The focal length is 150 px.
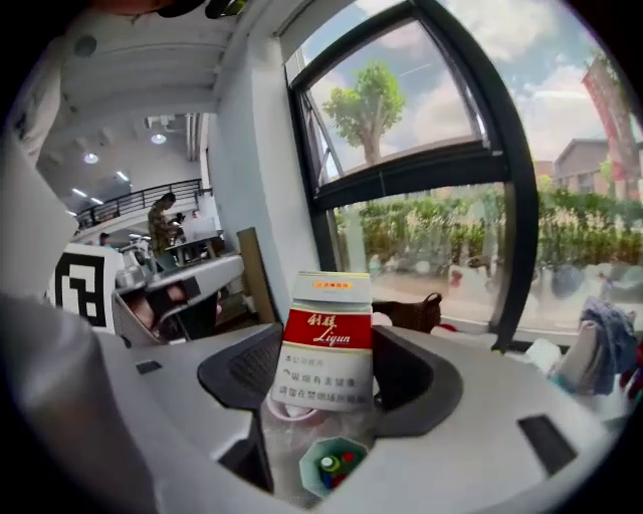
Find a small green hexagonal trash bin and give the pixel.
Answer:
[331,468]

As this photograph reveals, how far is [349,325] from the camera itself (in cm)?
10.5

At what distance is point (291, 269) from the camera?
800 millimetres

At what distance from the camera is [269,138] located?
0.66 meters

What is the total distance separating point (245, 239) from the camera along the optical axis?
46.20 inches

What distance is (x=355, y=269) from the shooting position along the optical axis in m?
1.08

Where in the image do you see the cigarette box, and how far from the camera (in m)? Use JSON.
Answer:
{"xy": [327, 341], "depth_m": 0.100}

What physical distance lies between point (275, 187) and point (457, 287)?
1070 mm

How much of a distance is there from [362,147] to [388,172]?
0.918 feet

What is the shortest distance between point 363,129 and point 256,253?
3.309ft

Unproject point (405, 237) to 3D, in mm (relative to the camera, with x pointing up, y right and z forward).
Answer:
(78, 422, 743)

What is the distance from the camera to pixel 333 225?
0.96 m

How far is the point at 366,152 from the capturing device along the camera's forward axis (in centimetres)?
65.7

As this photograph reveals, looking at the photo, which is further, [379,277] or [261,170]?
[379,277]

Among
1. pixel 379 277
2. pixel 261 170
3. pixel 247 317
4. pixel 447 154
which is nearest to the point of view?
pixel 447 154

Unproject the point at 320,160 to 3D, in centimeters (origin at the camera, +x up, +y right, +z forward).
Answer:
(56.0, -2.7, 83.7)

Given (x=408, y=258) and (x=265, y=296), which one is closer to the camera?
(x=408, y=258)

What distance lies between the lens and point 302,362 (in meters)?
0.09

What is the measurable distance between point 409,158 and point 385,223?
0.40 m
